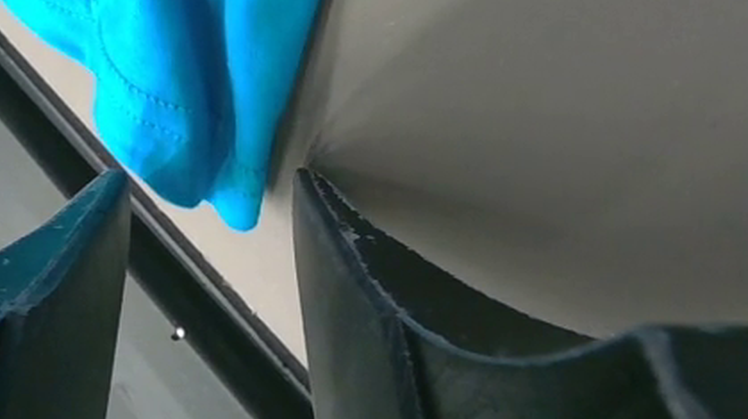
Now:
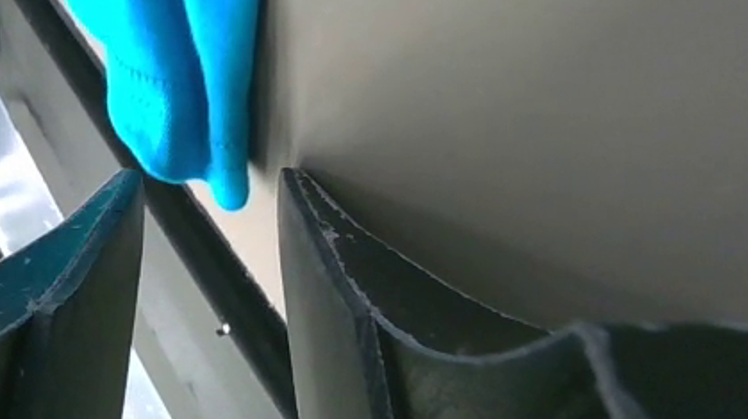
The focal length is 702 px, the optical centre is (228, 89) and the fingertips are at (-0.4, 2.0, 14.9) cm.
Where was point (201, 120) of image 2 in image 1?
[214, 141]
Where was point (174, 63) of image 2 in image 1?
[195, 88]
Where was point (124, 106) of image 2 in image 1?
[126, 127]
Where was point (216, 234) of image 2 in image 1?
[160, 236]
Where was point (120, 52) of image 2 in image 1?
[129, 74]
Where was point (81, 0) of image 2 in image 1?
[32, 4]
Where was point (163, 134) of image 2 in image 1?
[178, 158]
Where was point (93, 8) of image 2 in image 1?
[57, 15]
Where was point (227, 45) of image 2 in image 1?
[273, 75]
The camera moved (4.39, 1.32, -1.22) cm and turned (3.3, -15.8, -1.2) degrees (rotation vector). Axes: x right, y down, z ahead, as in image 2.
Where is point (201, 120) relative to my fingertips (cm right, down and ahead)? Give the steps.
Same point in image 1: (214, 141)
Lens distortion: small
Without the rotation = (214, 141) rotated by (-3.3, 15.8, 1.2) degrees = (411, 186)
Disparity in x = 411 - 201 = 210 px
Pixels from centre = 411 - 228 = 183 px
Depth = (focal length * move right - pixels from centre * move ahead) / disparity = (702 * 4.39 - 183 * (-1.22)) / 210 = (3081.78 - (-223.26)) / 210 = 3305.04 / 210 = 15.7 cm
Right of the camera = (x - centre x) * depth / focal length = (201 - 228) * 15.7 / 702 = -0.6 cm
Down from the camera = (y - centre y) * depth / focal length = (120 - 89) * 15.7 / 702 = 0.7 cm
Offset = (right, down, depth) - fingertips = (-0.6, 0.7, 15.7) - (-0.4, 2.0, 14.9) = (-0.2, -1.3, 0.8) cm
Between the fingers? no
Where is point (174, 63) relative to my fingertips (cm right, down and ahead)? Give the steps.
Same point in image 1: (195, 88)
Lens distortion: small
Without the rotation = (195, 88) rotated by (-3.3, 15.8, 1.2) degrees = (391, 131)
Disparity in x = 391 - 174 = 217 px
Pixels from centre = 391 - 228 = 163 px
Depth = (focal length * move right - pixels from centre * move ahead) / disparity = (702 * 4.39 - 163 * (-1.22)) / 217 = (3081.78 - (-198.86)) / 217 = 3280.64 / 217 = 15.1 cm
Right of the camera = (x - centre x) * depth / focal length = (174 - 228) * 15.1 / 702 = -1.2 cm
Down from the camera = (y - centre y) * depth / focal length = (63 - 89) * 15.1 / 702 = -0.6 cm
Offset = (right, down, depth) - fingertips = (-1.2, -0.6, 15.1) - (-0.4, 2.0, 14.9) = (-0.8, -2.6, 0.2) cm
Between the fingers? no
